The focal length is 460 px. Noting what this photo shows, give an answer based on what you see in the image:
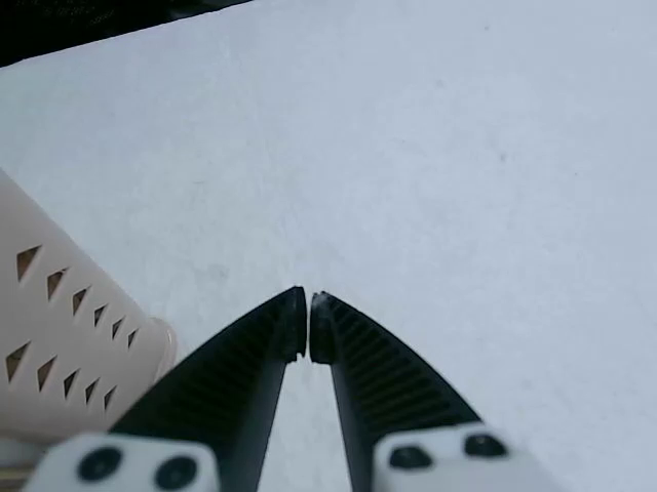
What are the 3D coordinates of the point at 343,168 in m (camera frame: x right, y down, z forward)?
(0.014, -0.047, 0.311)

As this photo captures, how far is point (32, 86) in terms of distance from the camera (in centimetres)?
36.6

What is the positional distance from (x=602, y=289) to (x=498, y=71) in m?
0.174

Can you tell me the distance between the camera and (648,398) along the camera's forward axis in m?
0.232

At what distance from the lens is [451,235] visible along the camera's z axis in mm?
283

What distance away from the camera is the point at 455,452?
0.243 feet

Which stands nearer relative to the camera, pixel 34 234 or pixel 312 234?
pixel 34 234

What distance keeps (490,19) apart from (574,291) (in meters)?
0.229

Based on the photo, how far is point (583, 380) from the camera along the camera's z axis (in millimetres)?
238

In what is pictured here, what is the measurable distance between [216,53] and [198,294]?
0.666 feet

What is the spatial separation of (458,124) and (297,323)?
241mm

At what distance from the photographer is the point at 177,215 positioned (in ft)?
0.991

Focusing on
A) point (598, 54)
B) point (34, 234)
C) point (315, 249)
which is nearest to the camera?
point (34, 234)

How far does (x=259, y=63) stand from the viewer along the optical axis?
0.362m

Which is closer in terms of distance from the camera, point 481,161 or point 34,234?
point 34,234

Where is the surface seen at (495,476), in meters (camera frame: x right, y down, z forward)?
(0.026, 0.036, 0.070)

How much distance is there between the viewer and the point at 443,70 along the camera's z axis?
34.6 centimetres

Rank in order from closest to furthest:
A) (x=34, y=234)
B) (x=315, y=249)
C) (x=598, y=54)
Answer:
(x=34, y=234), (x=315, y=249), (x=598, y=54)

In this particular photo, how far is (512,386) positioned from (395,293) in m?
0.076

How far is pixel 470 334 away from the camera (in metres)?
0.253

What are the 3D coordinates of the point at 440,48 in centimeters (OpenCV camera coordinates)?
(9.0, -14.6, 35.7)

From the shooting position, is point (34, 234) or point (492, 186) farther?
point (492, 186)

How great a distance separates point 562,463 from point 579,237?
12.7 centimetres
